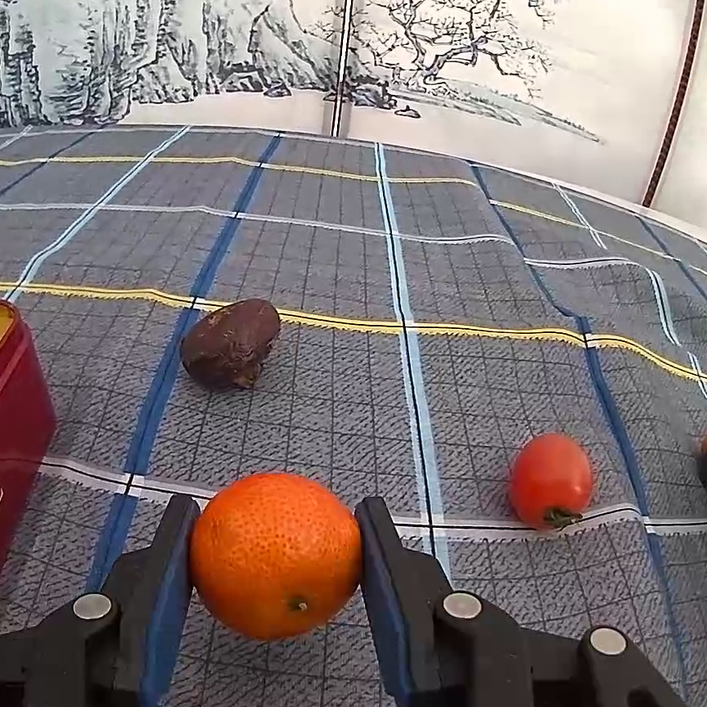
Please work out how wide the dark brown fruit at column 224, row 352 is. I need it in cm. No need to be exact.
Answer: 3
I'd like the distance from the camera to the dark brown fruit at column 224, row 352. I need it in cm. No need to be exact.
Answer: 19
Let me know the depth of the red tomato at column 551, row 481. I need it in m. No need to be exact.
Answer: 0.15
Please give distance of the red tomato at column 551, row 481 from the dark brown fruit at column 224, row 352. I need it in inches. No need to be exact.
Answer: 5
